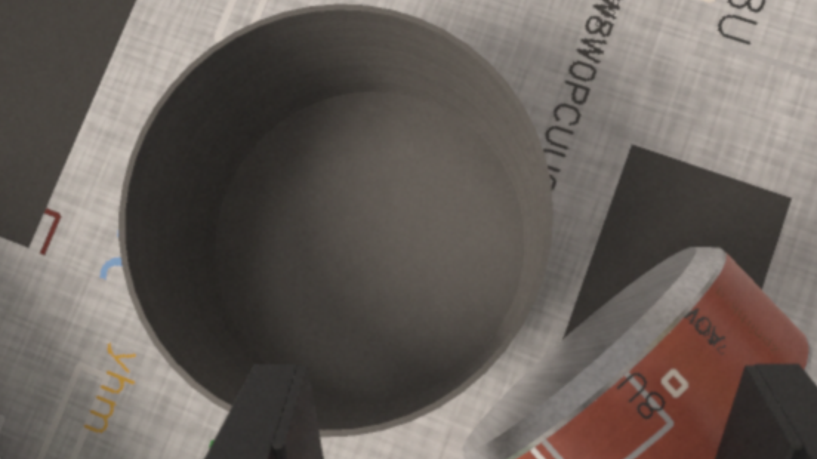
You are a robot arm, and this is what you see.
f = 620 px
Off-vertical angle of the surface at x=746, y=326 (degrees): 53 deg
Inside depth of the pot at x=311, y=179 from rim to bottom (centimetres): 5.1cm
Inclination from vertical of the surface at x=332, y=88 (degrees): 4 deg
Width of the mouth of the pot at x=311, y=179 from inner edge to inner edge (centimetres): 10.7cm
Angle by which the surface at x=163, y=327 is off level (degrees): 89 deg
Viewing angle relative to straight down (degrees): 12 deg
